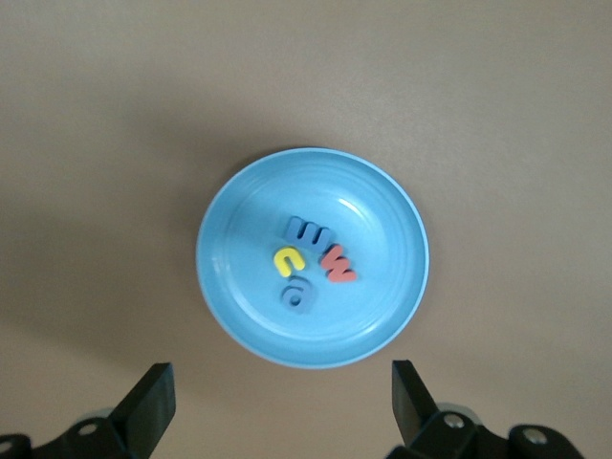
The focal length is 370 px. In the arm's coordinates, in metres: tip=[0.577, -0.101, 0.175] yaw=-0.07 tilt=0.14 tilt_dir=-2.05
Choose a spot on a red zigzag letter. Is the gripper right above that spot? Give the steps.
Red zigzag letter: pixel (335, 263)
Going straight down, the gripper lands at: (304, 252)
Gap right in the image ≈ 0.028 m
Gap up in the image ≈ -0.009 m
Image right, in the arm's axes = (cos(yaw), sin(yaw)) = (cos(-0.07), sin(-0.07)) = (0.998, -0.070)
Image up, in the arm's axes = (-sin(yaw), cos(yaw)) = (0.070, 0.998)
Move = gap right × image right + gap up × image up = 0.028 × (0.998, -0.070) + (-0.009) × (0.070, 0.998) = (0.027, -0.011) m
New position = tip + move = (0.577, -0.101) + (0.027, -0.011) = (0.604, -0.112) m
Distance to move = √(0.027² + (-0.011)²) = 0.029 m
Lined up (within 0.02 m)? 0.029 ≥ 0.02, so no
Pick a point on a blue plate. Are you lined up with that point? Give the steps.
Blue plate: pixel (307, 319)
Going straight down, the gripper lands at: (304, 252)
Gap right in the image ≈ 0.003 m
Gap up in the image ≈ -0.065 m
Image right, in the arm's axes = (cos(yaw), sin(yaw)) = (cos(-0.07), sin(-0.07)) = (0.998, -0.070)
Image up, in the arm's axes = (-sin(yaw), cos(yaw)) = (0.070, 0.998)
Move = gap right × image right + gap up × image up = 0.003 × (0.998, -0.070) + (-0.065) × (0.070, 0.998) = (-0.002, -0.065) m
New position = tip + move = (0.577, -0.101) + (-0.002, -0.065) = (0.575, -0.166) m
Distance to move = √((-0.002)² + (-0.065)²) = 0.065 m
Lined up (within 0.02 m)? 0.065 ≥ 0.02, so no
